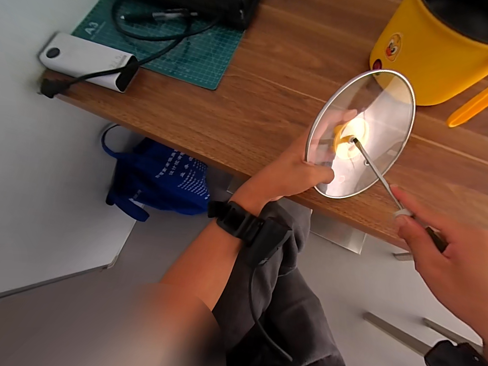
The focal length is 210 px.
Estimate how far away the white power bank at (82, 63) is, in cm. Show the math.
Endpoints: (44, 46), (134, 75)
True size ≈ 16.4 cm
Size in the image = √((134 - 44)² + (75 - 46)²) = 95 px
Distance = focal length × true size / size in the image = 210 × 16.4 / 95 = 36.3 cm
